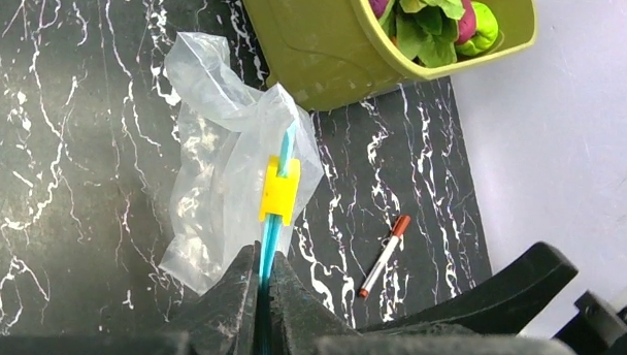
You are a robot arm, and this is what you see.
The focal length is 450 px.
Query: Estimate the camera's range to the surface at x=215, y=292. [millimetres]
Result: Along the camera's viewing axis, the surface at x=215, y=292 is 101 millimetres out.
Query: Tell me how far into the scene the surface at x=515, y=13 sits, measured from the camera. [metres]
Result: In this image, the depth of the surface at x=515, y=13 is roughly 0.638 metres.
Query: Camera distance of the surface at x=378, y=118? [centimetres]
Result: The camera sees the surface at x=378, y=118 at a depth of 64.1 centimetres.
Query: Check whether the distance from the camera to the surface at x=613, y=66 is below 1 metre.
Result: Yes.
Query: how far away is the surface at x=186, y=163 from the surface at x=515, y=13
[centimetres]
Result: The segment joining the surface at x=515, y=13 and the surface at x=186, y=163 has a length of 49.2 centimetres.
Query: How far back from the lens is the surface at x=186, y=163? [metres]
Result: Seen from the camera, the surface at x=186, y=163 lies at a depth of 0.420 metres.
